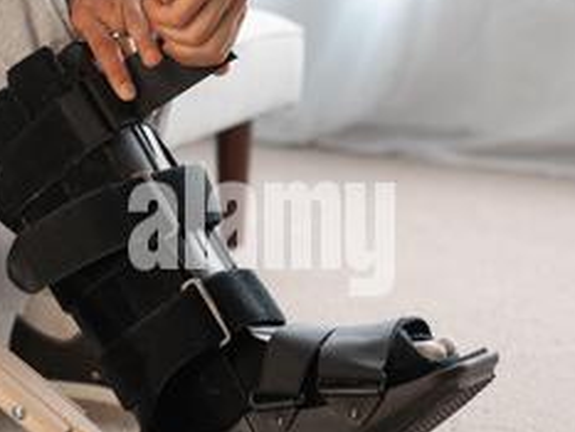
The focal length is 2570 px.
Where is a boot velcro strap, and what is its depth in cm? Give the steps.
Pixel: (102, 228)
Edge pixels: (8, 267), (208, 183)
Size in pixels = √((208 − 8)² + (267 − 183)²) = 217 px
Actual size ≈ 17.7 cm
Distance = focal length × actual size ÷ size in pixels = 2570 × 17.7 ÷ 217 = 209.6 cm
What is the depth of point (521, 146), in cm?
377.5
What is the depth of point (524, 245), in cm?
327.2
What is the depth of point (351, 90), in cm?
387.1
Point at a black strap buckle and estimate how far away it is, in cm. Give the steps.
Pixel: (210, 307)
Edge pixels: (191, 280), (230, 341)
Size in pixels = √((230 − 191)² + (341 − 280)²) = 72 px
Actual size ≈ 5.9 cm
Distance = focal length × actual size ÷ size in pixels = 2570 × 5.9 ÷ 72 = 210.6 cm
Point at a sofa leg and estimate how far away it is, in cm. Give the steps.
Pixel: (235, 161)
Edge pixels: (233, 248), (235, 127)
Size in pixels = √((235 − 233)² + (248 − 127)²) = 121 px
Actual size ≈ 15.2 cm
Distance = focal length × actual size ÷ size in pixels = 2570 × 15.2 ÷ 121 = 322.8 cm
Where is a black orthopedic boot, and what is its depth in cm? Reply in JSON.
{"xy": [196, 302], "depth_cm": 207.8}
